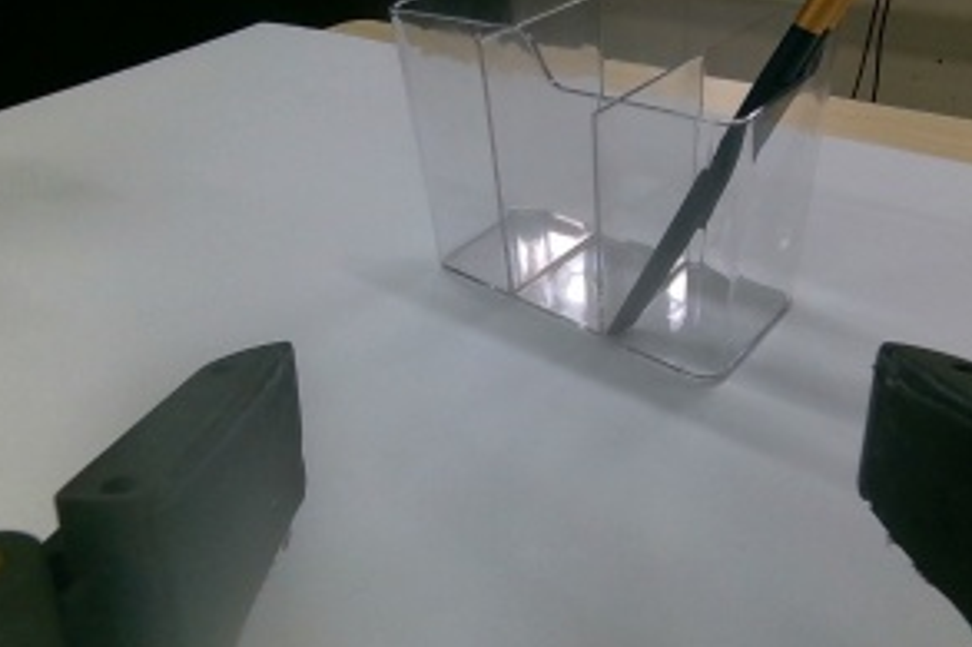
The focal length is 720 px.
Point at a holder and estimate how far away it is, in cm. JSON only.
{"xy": [595, 144], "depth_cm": 19.5}
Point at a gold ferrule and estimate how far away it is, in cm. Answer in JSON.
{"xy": [827, 18], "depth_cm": 17.8}
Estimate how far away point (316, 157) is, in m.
0.39
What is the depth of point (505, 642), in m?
0.16
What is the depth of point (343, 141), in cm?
40.4
